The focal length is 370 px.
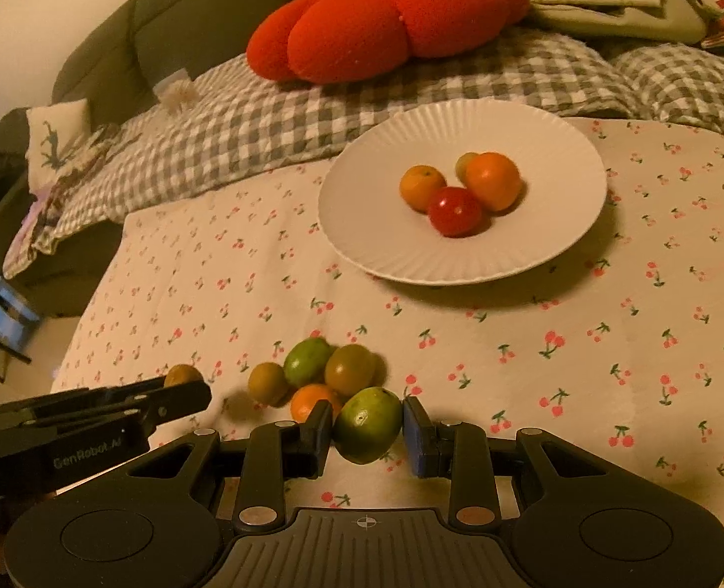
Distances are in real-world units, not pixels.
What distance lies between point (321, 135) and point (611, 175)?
0.28 m

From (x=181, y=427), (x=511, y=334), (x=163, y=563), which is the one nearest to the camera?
(x=163, y=563)

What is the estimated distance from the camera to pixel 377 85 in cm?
35.7

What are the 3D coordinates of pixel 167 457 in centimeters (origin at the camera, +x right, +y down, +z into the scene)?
(-4.7, 3.8, 7.4)

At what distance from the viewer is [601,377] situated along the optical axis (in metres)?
0.17

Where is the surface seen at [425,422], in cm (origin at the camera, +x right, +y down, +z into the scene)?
(1.9, 3.8, 10.5)

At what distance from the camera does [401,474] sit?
0.18 m

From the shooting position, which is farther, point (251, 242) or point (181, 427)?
point (251, 242)

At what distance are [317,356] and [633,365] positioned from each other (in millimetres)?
186

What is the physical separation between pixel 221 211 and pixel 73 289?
0.81 m

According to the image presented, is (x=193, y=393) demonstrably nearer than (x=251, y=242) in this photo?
Yes

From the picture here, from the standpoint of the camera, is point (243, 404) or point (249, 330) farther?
point (249, 330)

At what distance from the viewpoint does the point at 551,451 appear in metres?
0.08

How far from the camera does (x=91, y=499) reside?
0.05 meters

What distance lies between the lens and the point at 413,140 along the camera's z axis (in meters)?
0.31

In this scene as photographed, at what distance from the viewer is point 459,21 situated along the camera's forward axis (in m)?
0.28

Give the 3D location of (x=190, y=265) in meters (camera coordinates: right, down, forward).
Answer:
(-0.181, -0.032, 0.363)

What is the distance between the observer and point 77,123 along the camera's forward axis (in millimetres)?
865

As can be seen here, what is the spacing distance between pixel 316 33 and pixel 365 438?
0.36m

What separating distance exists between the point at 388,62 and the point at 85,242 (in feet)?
2.19

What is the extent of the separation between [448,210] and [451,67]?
21.6cm

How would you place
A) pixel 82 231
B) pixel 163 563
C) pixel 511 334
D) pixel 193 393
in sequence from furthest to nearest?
pixel 82 231, pixel 511 334, pixel 193 393, pixel 163 563

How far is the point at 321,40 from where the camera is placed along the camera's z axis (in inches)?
11.91
